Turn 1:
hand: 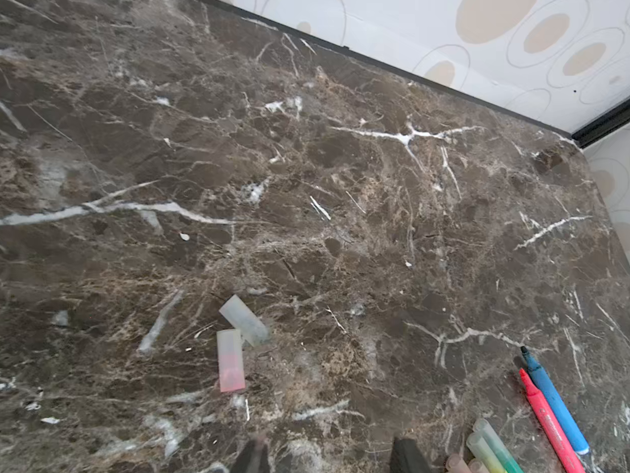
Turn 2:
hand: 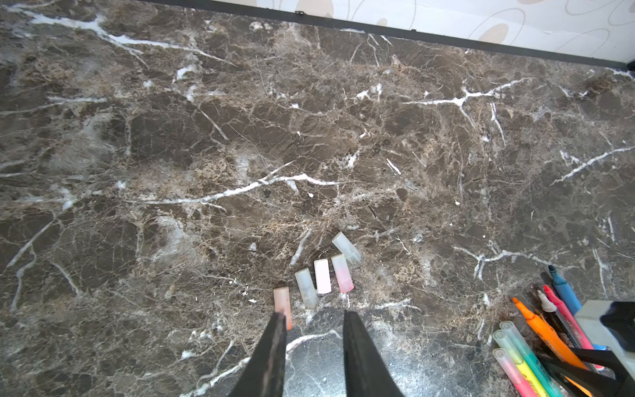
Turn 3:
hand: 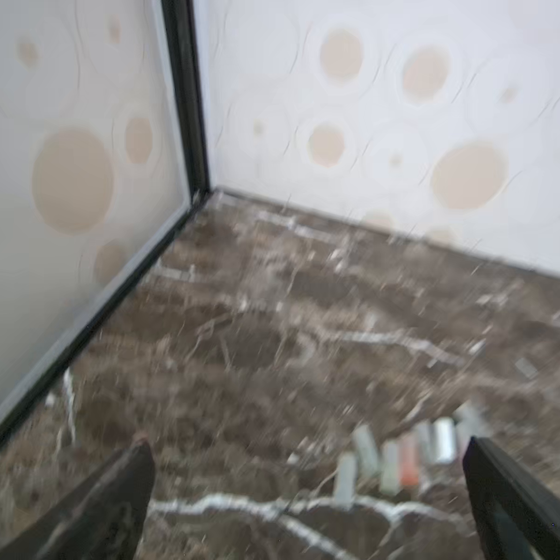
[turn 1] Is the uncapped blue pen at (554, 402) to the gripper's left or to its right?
For the uncapped blue pen at (554, 402), it's right.
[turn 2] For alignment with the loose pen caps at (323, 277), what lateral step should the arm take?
9 mm right, roughly.
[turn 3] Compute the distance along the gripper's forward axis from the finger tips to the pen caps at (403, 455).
About 124 mm, forward only.
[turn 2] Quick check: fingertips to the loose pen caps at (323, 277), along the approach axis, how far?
The loose pen caps at (323, 277): 110 mm.
